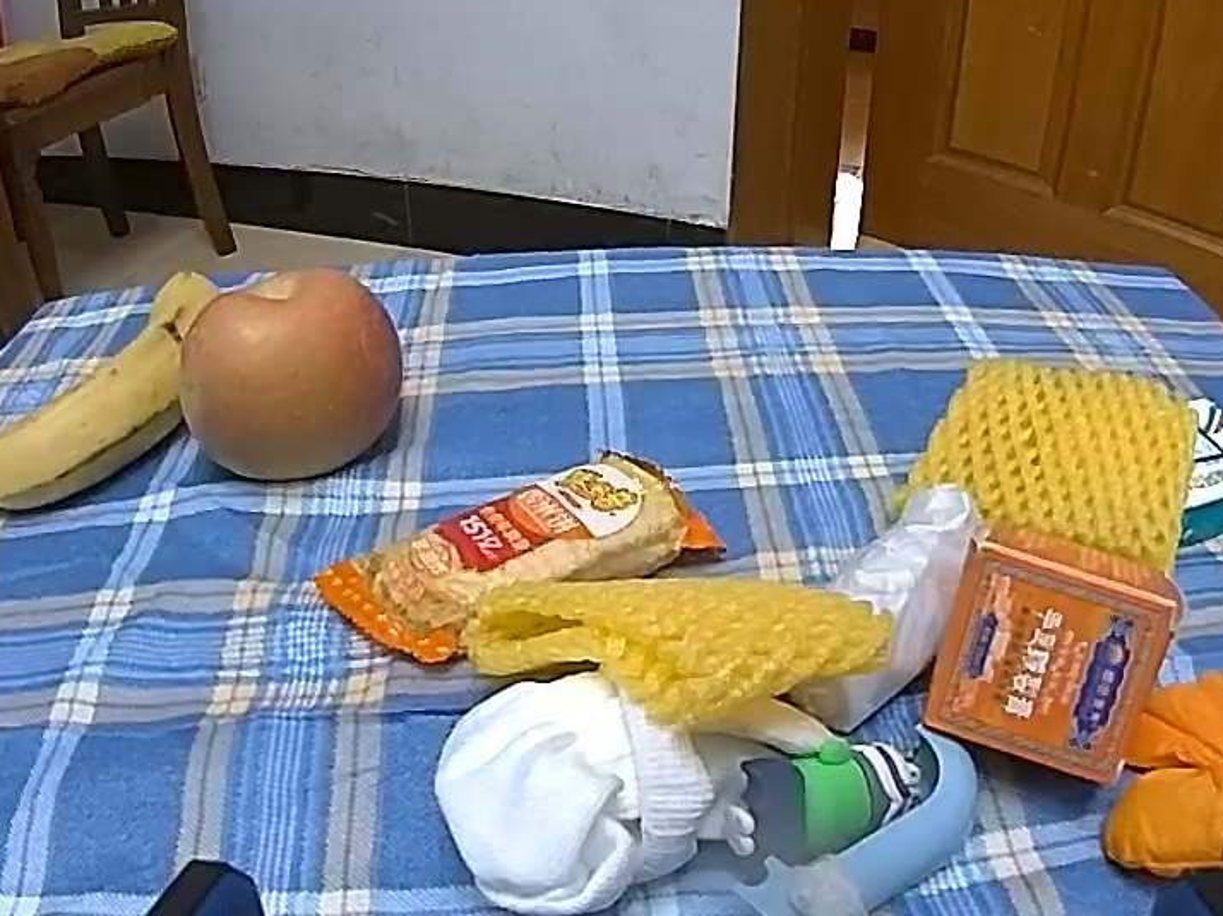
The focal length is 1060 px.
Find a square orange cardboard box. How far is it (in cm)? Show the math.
Pixel: (1049, 654)
Edges: (1019, 759), (1083, 553)
Span in the image = sqrt((1083 - 1019)**2 + (759 - 553)**2) = 216 px
Actual span ~ 4.8 cm
Distance = focal length * actual span / span in the image = 1060 * 4.8 / 216 = 23.6 cm
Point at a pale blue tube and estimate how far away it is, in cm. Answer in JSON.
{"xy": [865, 851], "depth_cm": 21.0}
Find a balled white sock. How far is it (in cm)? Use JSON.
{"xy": [557, 791], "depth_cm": 18.7}
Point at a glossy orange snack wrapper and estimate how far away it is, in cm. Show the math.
Pixel: (523, 552)
Edges: (355, 626), (677, 494)
Span in the image = sqrt((677 - 355)**2 + (626 - 494)**2) = 348 px
Actual span ~ 9.5 cm
Distance = focal length * actual span / span in the image = 1060 * 9.5 / 348 = 28.9 cm
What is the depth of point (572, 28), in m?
1.383
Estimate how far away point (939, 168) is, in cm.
164.8
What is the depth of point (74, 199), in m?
1.869
